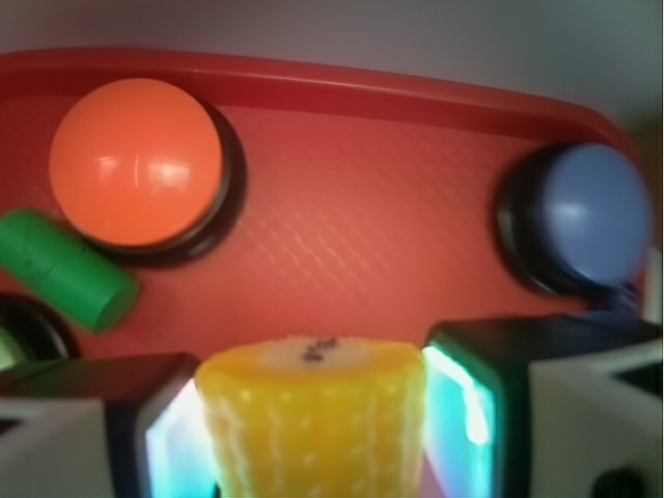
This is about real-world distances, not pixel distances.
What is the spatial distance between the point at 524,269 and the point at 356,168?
10.1 cm

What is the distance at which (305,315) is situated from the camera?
0.167 meters

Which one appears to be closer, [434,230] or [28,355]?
[28,355]

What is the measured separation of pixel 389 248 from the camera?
174 millimetres

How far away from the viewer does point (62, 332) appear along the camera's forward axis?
0.498 feet

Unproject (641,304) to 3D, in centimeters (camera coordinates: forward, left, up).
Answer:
(17.0, -17.9, -2.8)

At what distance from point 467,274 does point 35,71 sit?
23.4cm

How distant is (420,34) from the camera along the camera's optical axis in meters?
0.140

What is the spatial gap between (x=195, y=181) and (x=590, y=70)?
0.617 feet

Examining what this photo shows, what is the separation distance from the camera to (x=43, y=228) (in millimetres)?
141

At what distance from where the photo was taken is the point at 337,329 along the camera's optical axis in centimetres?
16.9

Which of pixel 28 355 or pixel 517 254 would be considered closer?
pixel 28 355

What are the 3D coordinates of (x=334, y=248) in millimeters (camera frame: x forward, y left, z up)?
(170, -10, 3)

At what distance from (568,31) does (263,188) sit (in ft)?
0.489

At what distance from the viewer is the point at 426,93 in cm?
16.4

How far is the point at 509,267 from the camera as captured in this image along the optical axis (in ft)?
0.591

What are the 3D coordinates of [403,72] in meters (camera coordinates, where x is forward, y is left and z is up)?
(0.162, -0.042, 0.088)

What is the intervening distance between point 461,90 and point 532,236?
8.0 centimetres

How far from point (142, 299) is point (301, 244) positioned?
79 mm

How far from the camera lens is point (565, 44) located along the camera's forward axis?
0.135 meters
